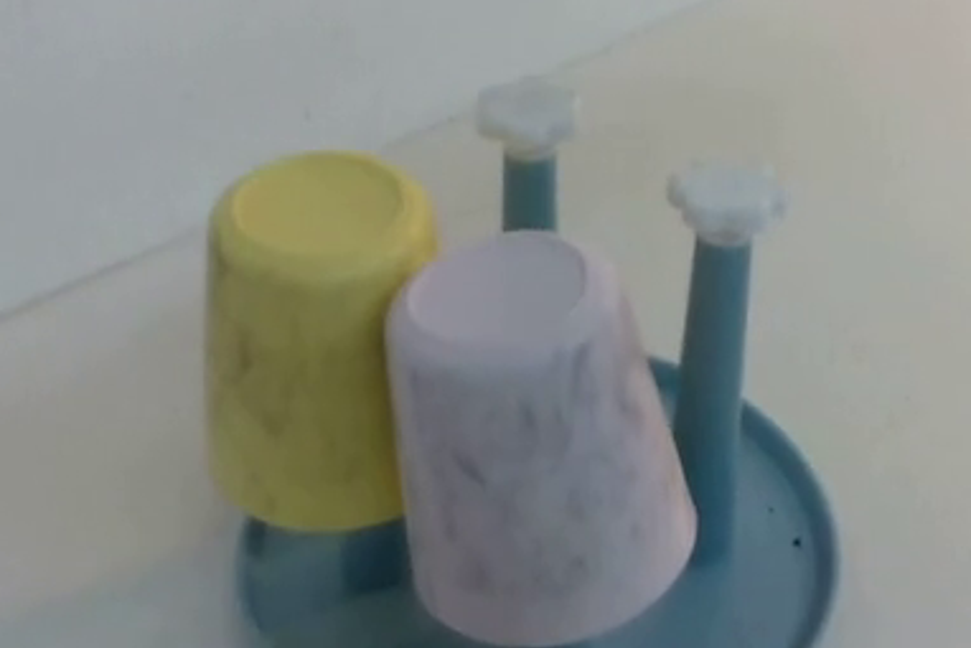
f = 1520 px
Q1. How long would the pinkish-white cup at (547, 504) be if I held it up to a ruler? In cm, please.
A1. roughly 10.3cm

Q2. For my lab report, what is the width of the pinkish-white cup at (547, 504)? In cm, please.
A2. roughly 7.0cm

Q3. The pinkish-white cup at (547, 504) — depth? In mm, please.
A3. roughly 368mm

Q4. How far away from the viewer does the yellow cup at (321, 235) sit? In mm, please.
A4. roughly 388mm

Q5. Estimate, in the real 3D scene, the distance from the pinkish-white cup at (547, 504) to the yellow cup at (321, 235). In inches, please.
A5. roughly 3.5in

